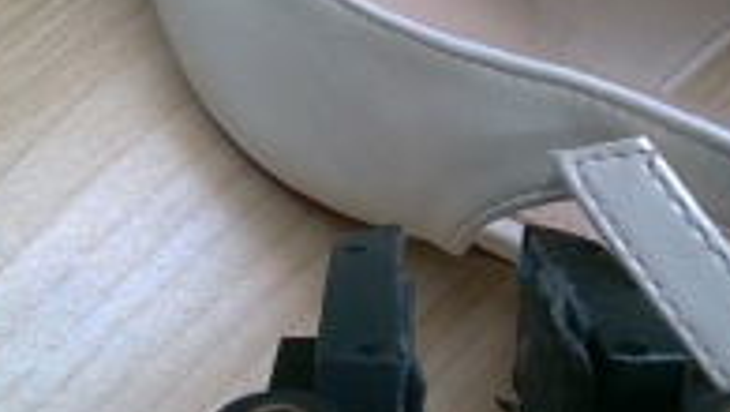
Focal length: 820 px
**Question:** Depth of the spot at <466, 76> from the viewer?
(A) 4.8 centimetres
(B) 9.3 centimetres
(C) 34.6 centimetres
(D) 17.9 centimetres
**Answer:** (B) 9.3 centimetres

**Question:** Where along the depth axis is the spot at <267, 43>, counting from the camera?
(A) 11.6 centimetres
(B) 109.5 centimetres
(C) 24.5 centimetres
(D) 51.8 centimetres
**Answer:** (A) 11.6 centimetres

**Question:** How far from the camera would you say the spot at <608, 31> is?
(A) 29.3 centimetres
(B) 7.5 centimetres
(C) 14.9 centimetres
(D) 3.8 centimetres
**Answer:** (C) 14.9 centimetres

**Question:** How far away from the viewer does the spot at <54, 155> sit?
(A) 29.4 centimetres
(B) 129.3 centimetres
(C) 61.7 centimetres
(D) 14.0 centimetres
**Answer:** (D) 14.0 centimetres

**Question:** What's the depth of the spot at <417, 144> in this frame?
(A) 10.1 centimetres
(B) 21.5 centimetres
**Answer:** (A) 10.1 centimetres

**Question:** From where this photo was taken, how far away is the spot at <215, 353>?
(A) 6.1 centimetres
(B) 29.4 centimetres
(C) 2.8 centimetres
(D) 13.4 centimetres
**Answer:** (D) 13.4 centimetres

